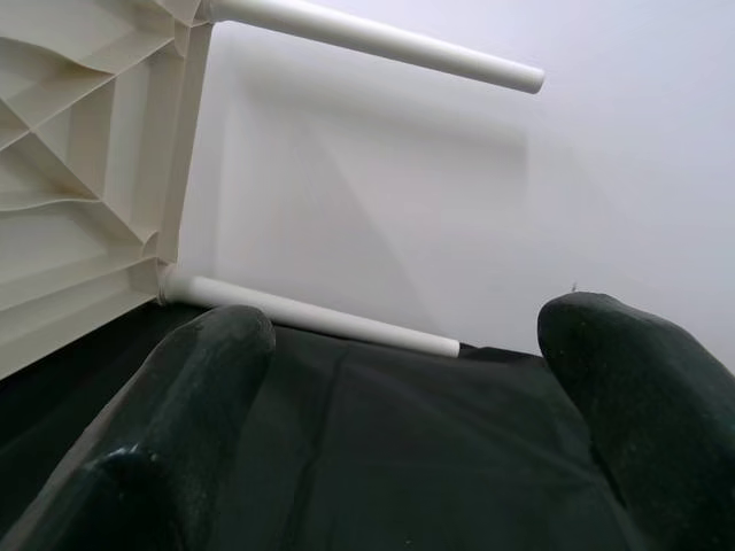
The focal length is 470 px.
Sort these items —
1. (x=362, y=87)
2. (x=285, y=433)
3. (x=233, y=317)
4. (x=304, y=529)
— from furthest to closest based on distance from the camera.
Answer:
(x=362, y=87), (x=285, y=433), (x=304, y=529), (x=233, y=317)

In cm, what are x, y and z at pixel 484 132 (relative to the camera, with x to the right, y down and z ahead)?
(14.3, -16.4, 55.2)

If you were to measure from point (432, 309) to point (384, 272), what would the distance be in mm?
80

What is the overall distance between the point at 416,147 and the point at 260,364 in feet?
1.684

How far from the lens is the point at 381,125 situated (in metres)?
0.561

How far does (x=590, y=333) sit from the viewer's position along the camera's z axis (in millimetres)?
84

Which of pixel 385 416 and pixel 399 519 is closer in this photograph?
pixel 399 519

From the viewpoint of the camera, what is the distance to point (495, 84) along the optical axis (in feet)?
1.651

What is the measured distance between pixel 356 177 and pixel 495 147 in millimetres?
174

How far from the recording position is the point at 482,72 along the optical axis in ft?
1.595

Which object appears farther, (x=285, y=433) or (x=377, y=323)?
(x=377, y=323)

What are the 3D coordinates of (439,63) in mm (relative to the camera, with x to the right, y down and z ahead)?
(77, -216, 481)

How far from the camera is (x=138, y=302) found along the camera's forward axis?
0.516m

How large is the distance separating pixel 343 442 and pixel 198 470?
0.270 metres

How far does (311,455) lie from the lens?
0.977 feet

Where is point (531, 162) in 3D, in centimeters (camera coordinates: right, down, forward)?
(20.1, -13.0, 55.7)

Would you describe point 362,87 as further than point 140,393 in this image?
Yes

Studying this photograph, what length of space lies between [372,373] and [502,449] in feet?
0.466

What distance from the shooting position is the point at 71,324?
0.410m

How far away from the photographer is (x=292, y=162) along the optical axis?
582mm

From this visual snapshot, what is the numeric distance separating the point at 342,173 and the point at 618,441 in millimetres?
535

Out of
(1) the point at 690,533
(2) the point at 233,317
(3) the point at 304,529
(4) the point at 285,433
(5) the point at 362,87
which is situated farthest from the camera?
(5) the point at 362,87

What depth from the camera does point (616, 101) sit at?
1.753 feet
